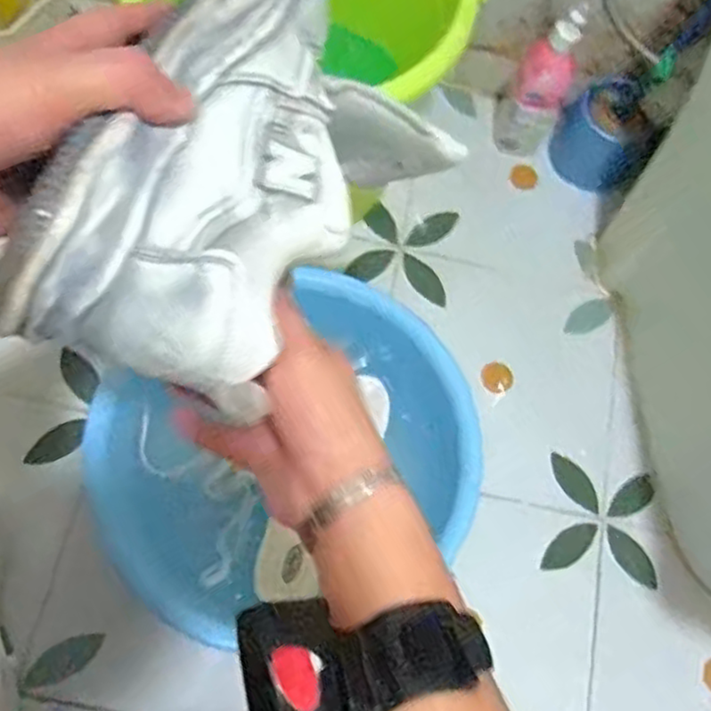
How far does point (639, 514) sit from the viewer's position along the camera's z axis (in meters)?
0.830

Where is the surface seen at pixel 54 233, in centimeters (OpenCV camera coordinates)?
(-11.4, -4.6, 26.7)

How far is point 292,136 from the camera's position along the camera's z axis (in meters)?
0.344

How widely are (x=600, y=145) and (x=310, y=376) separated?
765 millimetres

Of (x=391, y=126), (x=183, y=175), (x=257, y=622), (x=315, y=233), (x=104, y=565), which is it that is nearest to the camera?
(x=257, y=622)

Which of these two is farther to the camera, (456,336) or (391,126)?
(456,336)

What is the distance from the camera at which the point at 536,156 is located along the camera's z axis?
97.5 centimetres

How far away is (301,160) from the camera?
34.4 cm

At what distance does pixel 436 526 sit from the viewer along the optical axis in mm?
696

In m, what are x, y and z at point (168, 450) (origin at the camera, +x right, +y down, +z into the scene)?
(-0.197, 0.101, 0.736)

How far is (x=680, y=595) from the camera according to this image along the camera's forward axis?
813mm

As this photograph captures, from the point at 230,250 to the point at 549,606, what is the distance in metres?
0.649

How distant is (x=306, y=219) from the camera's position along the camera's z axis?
330 millimetres

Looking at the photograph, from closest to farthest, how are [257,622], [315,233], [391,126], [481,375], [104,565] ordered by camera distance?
[257,622]
[315,233]
[391,126]
[104,565]
[481,375]

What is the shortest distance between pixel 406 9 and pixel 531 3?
0.175 meters

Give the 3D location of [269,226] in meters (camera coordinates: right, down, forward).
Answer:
(-0.038, -0.057, 0.314)

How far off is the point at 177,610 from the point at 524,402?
47.7 cm

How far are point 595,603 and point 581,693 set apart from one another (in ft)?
0.328

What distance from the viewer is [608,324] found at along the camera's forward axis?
904 mm

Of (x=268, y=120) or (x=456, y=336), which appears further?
(x=456, y=336)

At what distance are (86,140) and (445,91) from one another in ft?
2.577

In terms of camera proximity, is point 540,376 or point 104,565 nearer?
point 104,565

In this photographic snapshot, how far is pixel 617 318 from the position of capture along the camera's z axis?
904mm
